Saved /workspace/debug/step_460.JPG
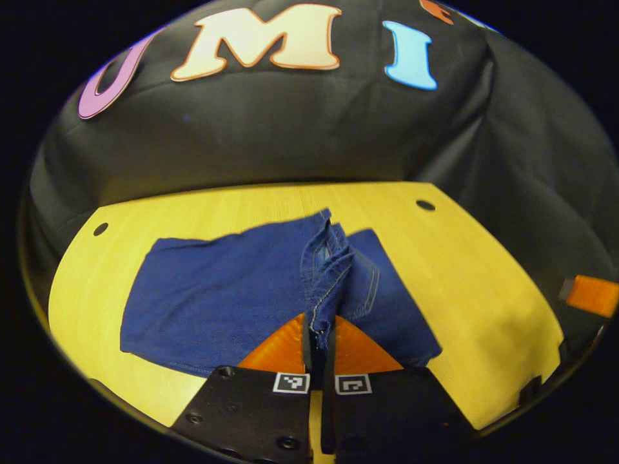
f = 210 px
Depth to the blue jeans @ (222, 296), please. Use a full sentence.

The photo places the blue jeans @ (222, 296) at a depth of 195 mm.

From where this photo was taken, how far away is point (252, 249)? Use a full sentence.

From the viewpoint of this photo, point (252, 249) is 254 mm away.

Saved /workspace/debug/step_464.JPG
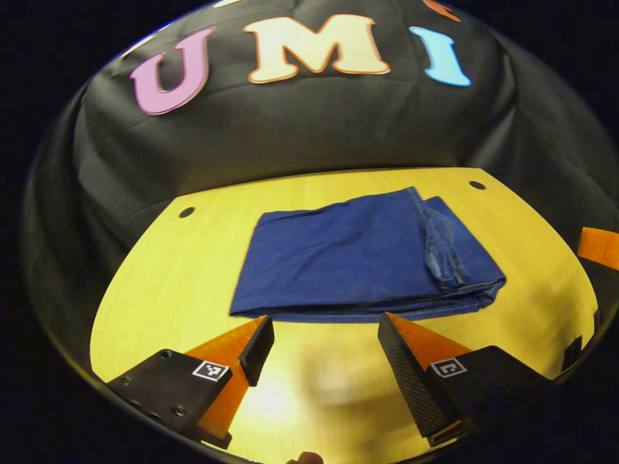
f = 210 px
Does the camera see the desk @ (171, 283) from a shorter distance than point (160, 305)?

no

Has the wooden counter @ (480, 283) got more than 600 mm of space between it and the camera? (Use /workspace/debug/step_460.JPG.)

no

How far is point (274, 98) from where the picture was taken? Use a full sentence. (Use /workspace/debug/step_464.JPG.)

Point (274, 98) is at a depth of 376 mm.

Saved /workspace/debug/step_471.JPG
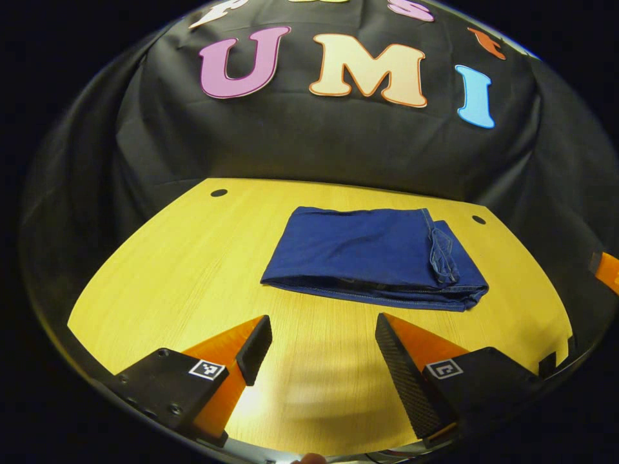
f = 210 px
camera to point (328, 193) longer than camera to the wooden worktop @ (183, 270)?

yes

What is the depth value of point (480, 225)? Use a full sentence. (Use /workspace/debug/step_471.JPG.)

The camera is separated from point (480, 225) by 457 mm.

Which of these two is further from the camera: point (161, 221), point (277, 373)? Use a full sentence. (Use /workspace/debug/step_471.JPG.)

Ranking point (161, 221) and point (277, 373) by depth, the farther comes out as point (161, 221).

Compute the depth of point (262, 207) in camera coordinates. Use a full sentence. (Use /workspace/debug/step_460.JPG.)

The range from the camera to point (262, 207) is 390 mm.

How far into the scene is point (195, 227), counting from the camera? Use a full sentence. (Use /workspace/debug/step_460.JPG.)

The depth at point (195, 227) is 332 mm.

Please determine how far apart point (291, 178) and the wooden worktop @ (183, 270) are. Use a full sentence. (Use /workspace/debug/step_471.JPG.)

The estimated distance from the wooden worktop @ (183, 270) to point (291, 178) is 442 mm.

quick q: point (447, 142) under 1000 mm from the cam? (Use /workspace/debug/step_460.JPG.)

yes

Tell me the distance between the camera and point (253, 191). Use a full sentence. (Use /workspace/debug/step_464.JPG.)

The camera sees point (253, 191) at a depth of 523 mm.

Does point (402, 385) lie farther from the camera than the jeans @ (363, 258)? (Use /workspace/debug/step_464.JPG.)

no

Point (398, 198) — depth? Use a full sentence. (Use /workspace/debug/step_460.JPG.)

The camera sees point (398, 198) at a depth of 447 mm.

